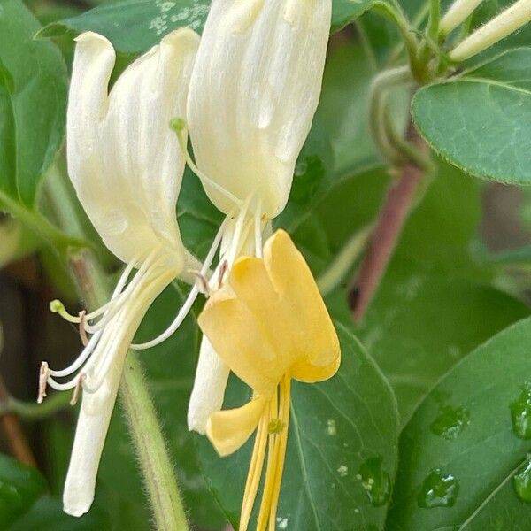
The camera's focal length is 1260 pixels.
Estimate the distance that separates the yellow filament @ column 281, row 449 and the curved stamen filament @ column 114, row 320. Roughly is fine.

about 2cm

The yellow filament @ column 281, row 449 — depth? Roughly is fine.

about 10cm

